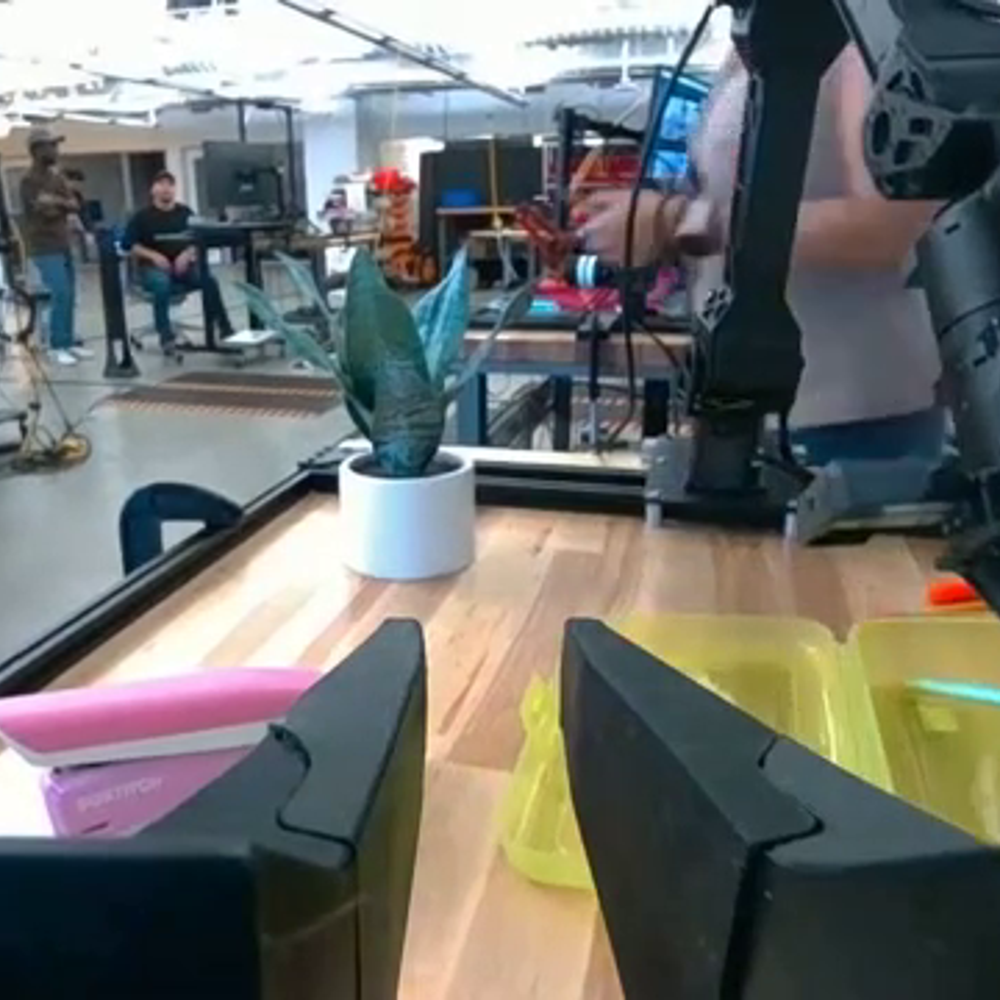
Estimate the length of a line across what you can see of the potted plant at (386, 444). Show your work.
True size ≈ 20.4 cm
Endpoints: (386, 284), (386, 579)
Size in pixels = 579 - 284 = 295 px
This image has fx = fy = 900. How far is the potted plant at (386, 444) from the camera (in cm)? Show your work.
Depth = focal length × true size / size in pixels = 900 × 20.4 / 295 = 62.2 cm
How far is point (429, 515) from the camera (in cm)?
62.3
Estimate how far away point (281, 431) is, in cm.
429.4
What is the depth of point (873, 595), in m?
0.585
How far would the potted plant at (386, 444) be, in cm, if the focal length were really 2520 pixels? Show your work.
Depth = focal length × true size / size in pixels = 2520 × 20.4 / 295 = 174.3 cm
